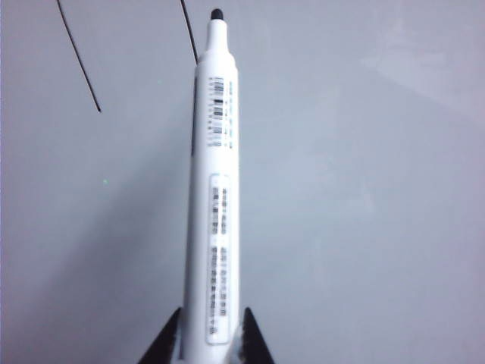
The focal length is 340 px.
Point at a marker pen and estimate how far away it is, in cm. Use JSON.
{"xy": [211, 295], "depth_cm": 8.4}
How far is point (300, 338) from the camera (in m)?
0.304
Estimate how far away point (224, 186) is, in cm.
9.5
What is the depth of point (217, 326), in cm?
8.2
